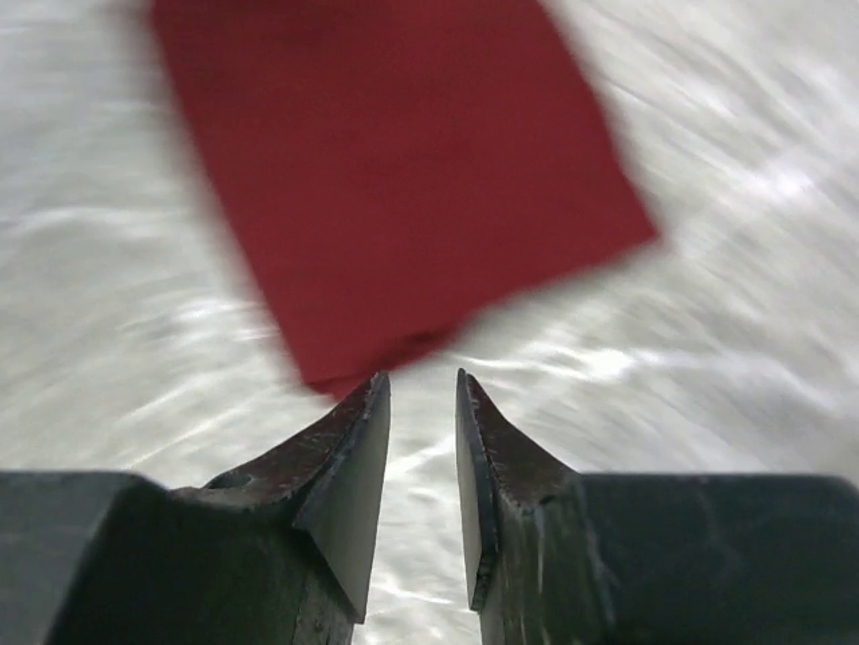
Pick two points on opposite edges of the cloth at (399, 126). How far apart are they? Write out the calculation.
Actual size ~ 20.8 cm
Endpoints: (223, 209), (565, 48)
Apparent size = sqrt((565 - 223)**2 + (209 - 48)**2) = 378 px
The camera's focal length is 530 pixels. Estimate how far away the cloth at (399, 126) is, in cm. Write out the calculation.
Distance from the camera = focal length * actual size / apparent size = 530 * 20.8 / 378 = 29.2 cm
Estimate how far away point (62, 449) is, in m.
0.373
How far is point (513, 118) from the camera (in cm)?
26.2
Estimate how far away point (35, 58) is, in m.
0.347
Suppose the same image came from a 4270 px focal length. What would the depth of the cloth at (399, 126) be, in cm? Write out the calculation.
Distance from the camera = focal length * actual size / apparent size = 4270 * 20.8 / 378 = 235.0 cm
